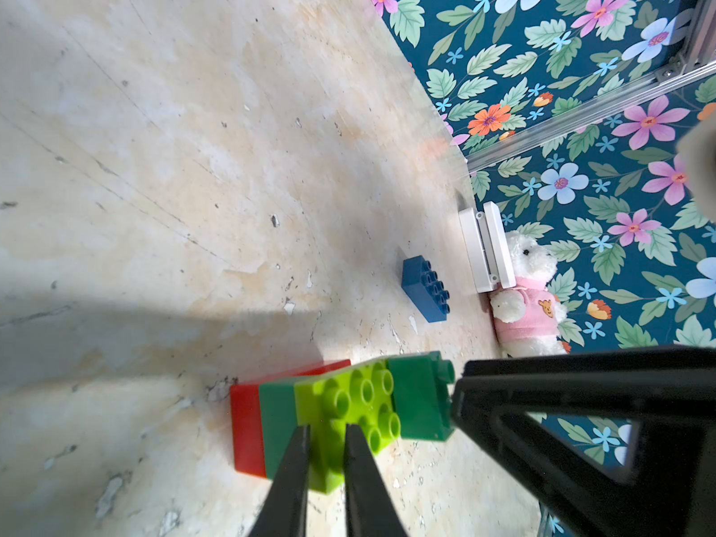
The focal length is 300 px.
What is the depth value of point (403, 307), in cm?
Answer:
That's 26.0 centimeters.
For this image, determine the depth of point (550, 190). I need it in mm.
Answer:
It's roughly 755 millimeters from the lens.
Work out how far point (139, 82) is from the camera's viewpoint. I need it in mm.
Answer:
Estimated at 110 millimeters.
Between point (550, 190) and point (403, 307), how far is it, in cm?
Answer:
Straight line: 67.5 centimeters.
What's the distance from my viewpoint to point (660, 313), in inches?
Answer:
Looks like 25.4 inches.
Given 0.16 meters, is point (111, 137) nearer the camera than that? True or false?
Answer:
true
